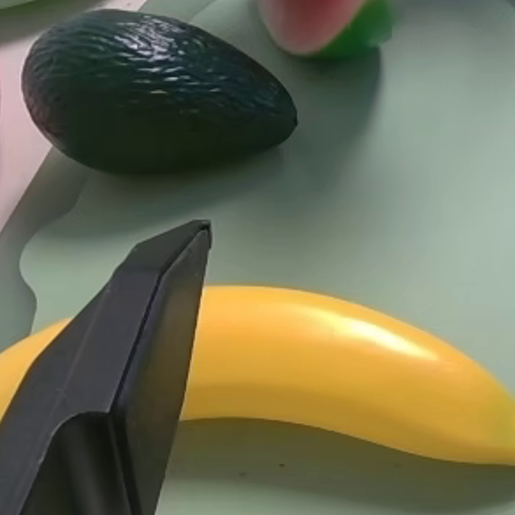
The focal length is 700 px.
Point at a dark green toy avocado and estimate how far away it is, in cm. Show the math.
Location: (134, 92)
Endpoints: (159, 16), (159, 171)
Size in pixels = 171 - 16 = 155 px
True size: about 5.1 cm
Depth = focal length * true size / size in pixels = 700 * 5.1 / 155 = 23.0 cm
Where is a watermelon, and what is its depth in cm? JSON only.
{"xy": [322, 7], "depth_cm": 26.1}
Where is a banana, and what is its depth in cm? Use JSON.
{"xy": [283, 355], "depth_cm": 16.1}
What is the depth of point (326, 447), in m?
0.178
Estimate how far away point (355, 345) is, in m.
0.162
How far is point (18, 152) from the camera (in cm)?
27.1
